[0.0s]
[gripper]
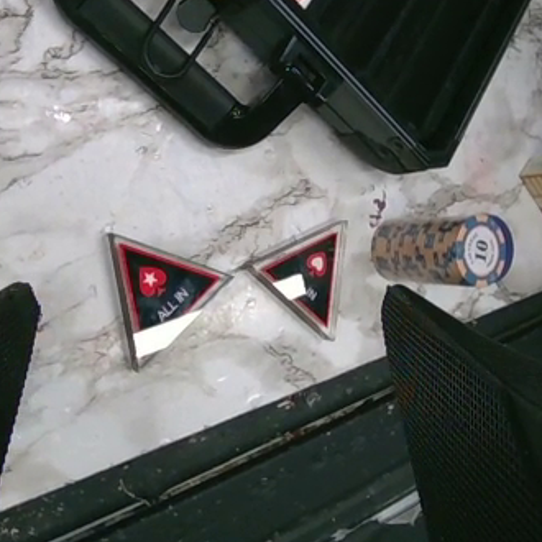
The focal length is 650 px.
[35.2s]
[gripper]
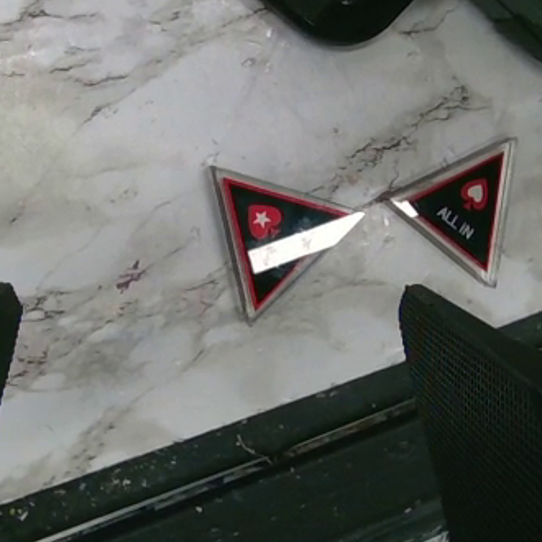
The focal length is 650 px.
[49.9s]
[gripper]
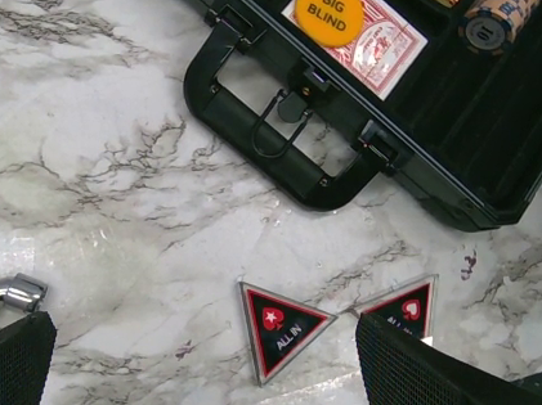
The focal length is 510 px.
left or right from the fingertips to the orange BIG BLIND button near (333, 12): Right.
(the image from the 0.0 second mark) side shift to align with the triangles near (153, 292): Left: 3 centimetres.
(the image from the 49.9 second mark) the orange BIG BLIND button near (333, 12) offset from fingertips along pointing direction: 26 centimetres.
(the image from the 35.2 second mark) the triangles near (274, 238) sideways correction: Right: 2 centimetres.
